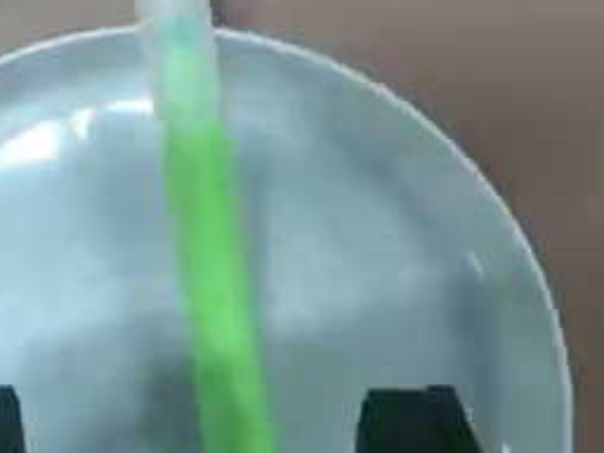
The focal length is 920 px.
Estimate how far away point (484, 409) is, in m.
0.217
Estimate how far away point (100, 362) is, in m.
0.217
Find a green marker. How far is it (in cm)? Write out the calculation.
Position in the image: (208, 263)
Edges: (174, 262), (247, 251)
Apparent size = √((247 - 174)² + (262 - 251)²) = 74 px
Real size ≈ 1.7 cm
Depth = focal length · real size / apparent size = 920 · 1.7 / 74 = 21.1 cm
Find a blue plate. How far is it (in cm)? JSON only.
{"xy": [156, 333], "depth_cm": 21.8}
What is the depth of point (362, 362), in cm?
21.9
